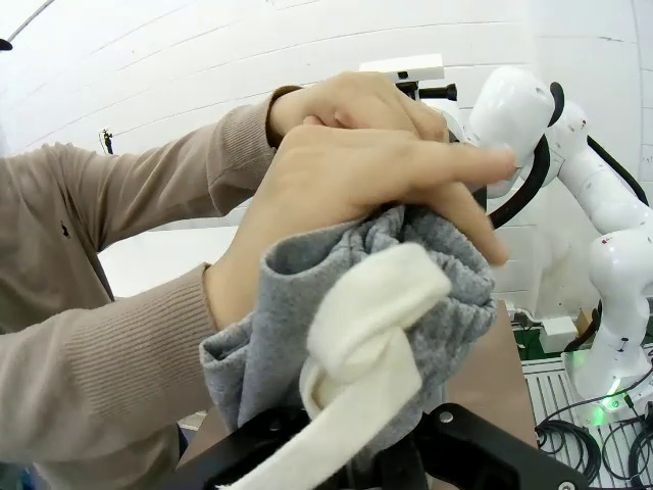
the spot at <510, 268> camera range ... 1.70 m
range to the spot at <533, 306> ... 1.74 m
the spot at <633, 148>/the spot at <79, 136> closer to camera ... The spot at <633, 148>
sensor-to-spot at <49, 35> distance ... 1.63 m
the spot at <553, 182> depth estimate ... 1.44 m
the spot at <526, 267> depth estimate ... 1.66 m
